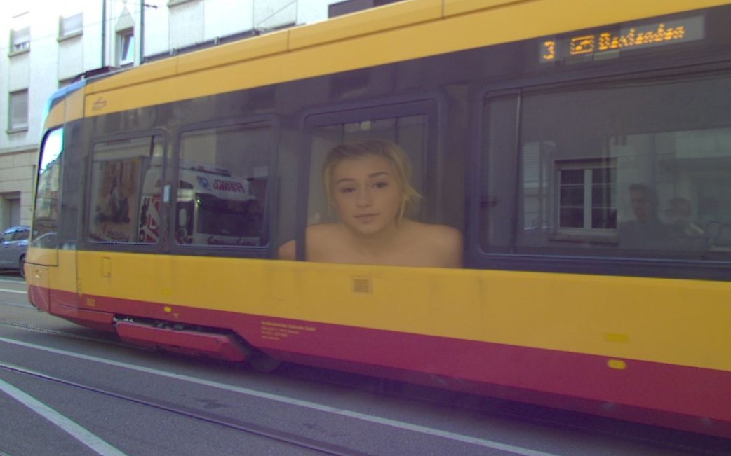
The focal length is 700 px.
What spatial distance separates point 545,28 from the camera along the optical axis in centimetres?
477

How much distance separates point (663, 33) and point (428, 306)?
241 cm

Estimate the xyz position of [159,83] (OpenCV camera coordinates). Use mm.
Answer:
(-2223, -1518, 7496)

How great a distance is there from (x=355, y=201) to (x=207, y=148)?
6.33 ft

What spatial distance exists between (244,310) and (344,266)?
4.35 feet

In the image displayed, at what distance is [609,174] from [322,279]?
9.53 ft

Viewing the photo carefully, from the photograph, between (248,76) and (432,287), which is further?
(248,76)

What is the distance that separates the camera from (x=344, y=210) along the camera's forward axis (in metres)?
5.80

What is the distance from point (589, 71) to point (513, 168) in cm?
81

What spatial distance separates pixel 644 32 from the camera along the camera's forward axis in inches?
174

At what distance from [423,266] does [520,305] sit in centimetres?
81

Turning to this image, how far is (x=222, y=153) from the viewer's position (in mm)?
6885

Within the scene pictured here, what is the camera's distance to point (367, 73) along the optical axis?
18.6ft

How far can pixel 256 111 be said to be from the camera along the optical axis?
6.56 metres

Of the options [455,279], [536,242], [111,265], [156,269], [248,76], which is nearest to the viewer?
[536,242]

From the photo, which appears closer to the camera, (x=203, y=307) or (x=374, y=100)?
(x=374, y=100)

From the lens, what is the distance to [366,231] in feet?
19.2

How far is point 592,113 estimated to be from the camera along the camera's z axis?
6.81 metres

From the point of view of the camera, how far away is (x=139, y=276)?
7.61 meters

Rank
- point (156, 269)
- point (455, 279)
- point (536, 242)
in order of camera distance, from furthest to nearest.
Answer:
point (156, 269)
point (455, 279)
point (536, 242)

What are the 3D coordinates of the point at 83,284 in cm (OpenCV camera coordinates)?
(-341, 66, 846)

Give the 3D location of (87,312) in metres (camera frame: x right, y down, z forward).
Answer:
(-3.37, 1.00, 8.47)

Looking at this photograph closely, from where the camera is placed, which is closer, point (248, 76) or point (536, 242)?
point (536, 242)
